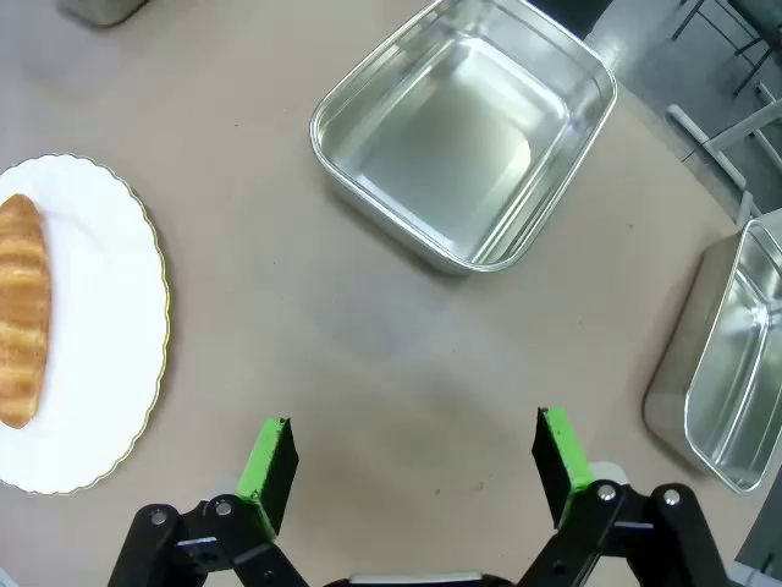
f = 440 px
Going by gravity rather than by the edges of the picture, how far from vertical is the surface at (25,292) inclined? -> ~36 deg.
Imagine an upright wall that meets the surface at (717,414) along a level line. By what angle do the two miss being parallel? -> ~89 deg.
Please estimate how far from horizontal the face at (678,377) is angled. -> ~81 deg.
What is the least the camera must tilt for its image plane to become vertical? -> ~79 deg.
